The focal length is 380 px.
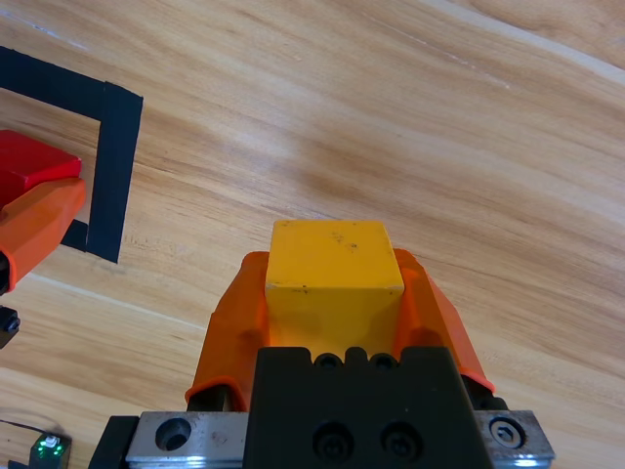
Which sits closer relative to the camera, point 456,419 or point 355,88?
point 456,419

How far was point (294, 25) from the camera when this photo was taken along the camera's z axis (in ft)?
0.573

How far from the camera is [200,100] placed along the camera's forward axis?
7.52 inches

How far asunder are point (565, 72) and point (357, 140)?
0.101 meters

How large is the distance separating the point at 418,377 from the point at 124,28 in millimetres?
198

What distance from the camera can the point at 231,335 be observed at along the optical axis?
101 mm

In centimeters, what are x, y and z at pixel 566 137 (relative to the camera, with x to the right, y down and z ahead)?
(12.7, -5.3, 18.9)

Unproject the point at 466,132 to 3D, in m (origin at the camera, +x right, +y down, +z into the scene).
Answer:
(0.077, -0.055, 0.191)

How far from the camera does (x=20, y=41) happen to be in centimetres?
18.4

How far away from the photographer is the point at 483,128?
0.622ft

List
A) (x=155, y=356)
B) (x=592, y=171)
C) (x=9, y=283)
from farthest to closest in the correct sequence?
1. (x=155, y=356)
2. (x=592, y=171)
3. (x=9, y=283)

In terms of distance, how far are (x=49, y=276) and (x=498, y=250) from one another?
0.275 metres

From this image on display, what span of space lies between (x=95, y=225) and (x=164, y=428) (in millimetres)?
182

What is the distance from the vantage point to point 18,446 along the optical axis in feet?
1.032

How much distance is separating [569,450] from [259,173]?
0.305 m

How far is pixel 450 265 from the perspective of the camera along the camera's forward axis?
0.223m

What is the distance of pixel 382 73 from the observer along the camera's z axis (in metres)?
0.181

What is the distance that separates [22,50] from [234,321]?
0.185 meters

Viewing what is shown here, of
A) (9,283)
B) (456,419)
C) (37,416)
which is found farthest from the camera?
(37,416)

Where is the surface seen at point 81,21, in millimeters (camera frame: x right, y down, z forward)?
(-109, -105, 179)

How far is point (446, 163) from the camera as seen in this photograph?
0.650 ft

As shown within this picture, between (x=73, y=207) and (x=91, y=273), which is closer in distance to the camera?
(x=73, y=207)

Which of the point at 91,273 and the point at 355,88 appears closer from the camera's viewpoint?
the point at 355,88
